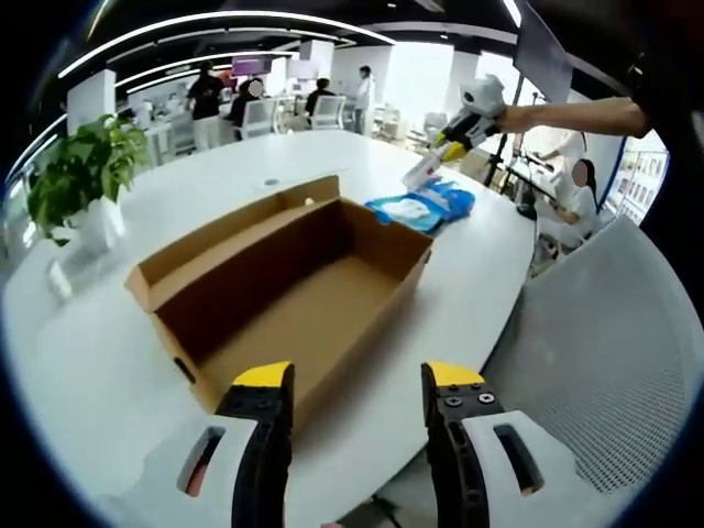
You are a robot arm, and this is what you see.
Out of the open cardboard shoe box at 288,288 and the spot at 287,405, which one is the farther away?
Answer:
the open cardboard shoe box at 288,288
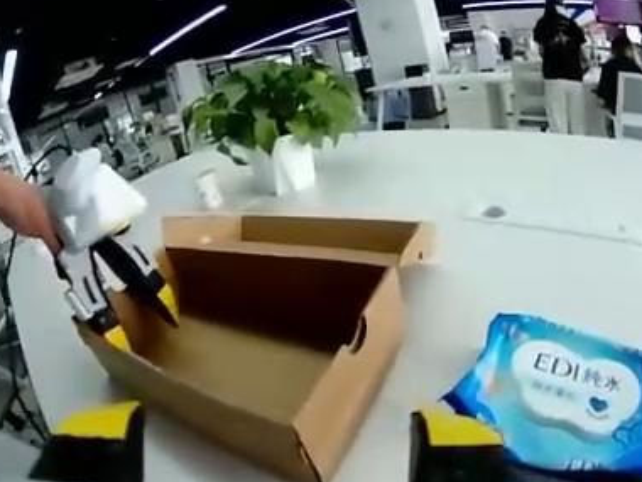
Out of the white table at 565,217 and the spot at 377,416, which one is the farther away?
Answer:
the white table at 565,217
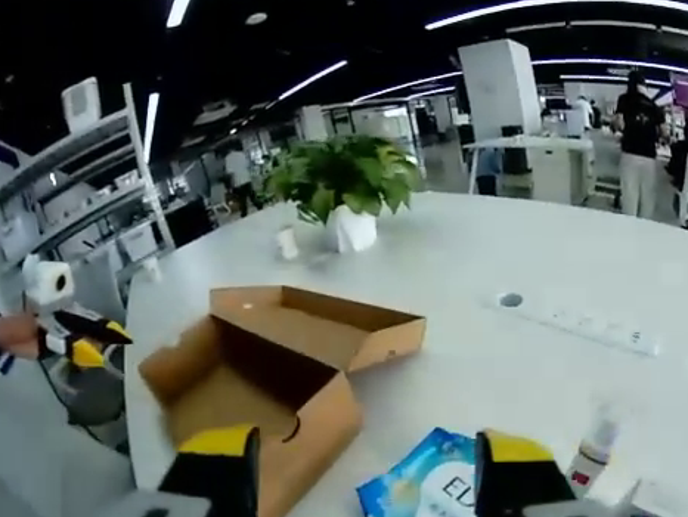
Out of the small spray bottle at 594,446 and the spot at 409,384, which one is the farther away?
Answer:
the spot at 409,384
